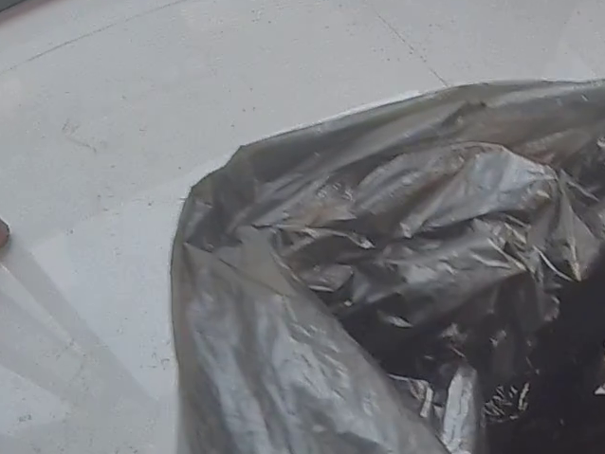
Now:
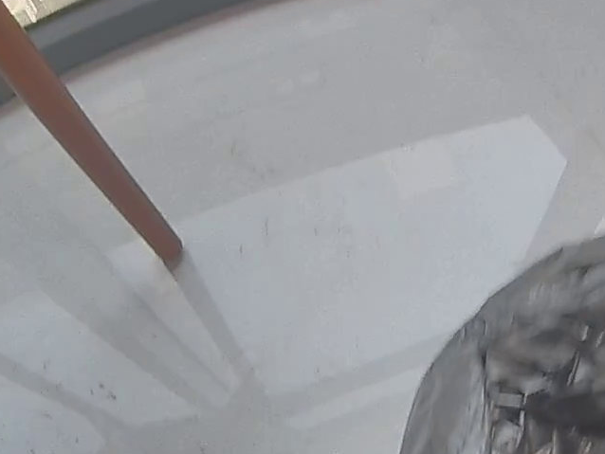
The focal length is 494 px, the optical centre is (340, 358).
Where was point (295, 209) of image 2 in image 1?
[131, 182]
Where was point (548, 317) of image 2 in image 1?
[315, 230]
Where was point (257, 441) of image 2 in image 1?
[97, 435]
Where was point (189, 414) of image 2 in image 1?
[24, 413]
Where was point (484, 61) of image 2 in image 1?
[336, 19]
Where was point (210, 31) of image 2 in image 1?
[54, 8]
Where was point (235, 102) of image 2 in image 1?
[74, 78]
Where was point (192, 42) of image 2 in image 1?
[35, 20]
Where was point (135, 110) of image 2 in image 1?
out of view
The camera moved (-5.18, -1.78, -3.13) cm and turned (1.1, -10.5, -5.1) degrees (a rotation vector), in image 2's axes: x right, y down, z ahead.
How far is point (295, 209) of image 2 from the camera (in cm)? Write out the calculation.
Match in image 1: (131, 182)
Lens distortion: too large to triangulate
Estimated depth ≈ 47.5 cm
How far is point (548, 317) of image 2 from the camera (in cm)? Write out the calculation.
Match in image 1: (315, 230)
Lens distortion: too large to triangulate
Estimated depth ≈ 16.3 cm
